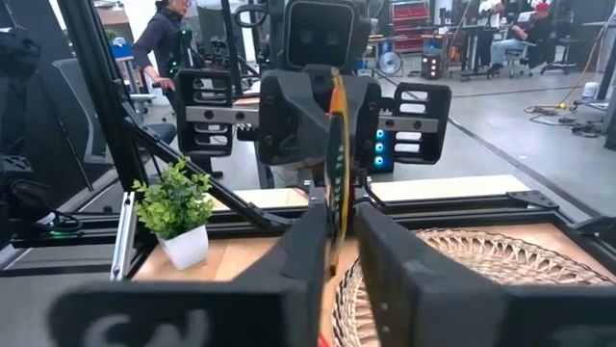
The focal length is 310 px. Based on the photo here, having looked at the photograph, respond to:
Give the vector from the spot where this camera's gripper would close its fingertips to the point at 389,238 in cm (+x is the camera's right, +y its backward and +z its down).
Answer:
(1.0, 3.1, -0.2)

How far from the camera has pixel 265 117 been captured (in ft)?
0.64

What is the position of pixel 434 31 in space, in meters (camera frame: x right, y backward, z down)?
(2.105, -5.103, -2.325)

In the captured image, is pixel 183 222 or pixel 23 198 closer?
pixel 183 222

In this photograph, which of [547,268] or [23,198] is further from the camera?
[23,198]

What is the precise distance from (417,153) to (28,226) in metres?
0.73

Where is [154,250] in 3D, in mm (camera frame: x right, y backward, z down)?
(-277, -569, 140)

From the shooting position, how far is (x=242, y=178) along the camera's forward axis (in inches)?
106.69

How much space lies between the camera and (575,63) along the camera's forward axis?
4603 millimetres

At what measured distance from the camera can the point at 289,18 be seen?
0.21 metres

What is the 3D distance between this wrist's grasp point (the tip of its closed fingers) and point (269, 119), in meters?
0.11

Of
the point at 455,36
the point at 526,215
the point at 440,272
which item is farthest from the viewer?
the point at 455,36

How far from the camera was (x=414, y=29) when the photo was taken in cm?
511.5

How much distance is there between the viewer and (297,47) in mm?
219

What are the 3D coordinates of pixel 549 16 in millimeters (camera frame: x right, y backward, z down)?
(3725, -4755, -2394)

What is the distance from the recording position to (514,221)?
54.9 centimetres

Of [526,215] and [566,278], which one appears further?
[526,215]

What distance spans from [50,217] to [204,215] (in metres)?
0.39

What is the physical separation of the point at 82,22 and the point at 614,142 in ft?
13.66

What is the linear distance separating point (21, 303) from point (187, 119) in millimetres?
2095

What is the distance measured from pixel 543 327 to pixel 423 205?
0.60 m

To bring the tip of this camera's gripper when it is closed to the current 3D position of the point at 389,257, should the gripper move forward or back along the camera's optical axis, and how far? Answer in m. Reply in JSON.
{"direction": "back", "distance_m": 0.037}

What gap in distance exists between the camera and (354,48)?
0.22 m

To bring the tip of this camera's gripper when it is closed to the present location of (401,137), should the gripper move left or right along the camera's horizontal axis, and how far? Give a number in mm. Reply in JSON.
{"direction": "right", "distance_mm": 61}

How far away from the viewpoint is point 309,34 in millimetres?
215

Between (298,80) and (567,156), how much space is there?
3673mm

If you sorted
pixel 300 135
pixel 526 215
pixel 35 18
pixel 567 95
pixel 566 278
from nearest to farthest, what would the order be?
pixel 300 135
pixel 566 278
pixel 526 215
pixel 35 18
pixel 567 95
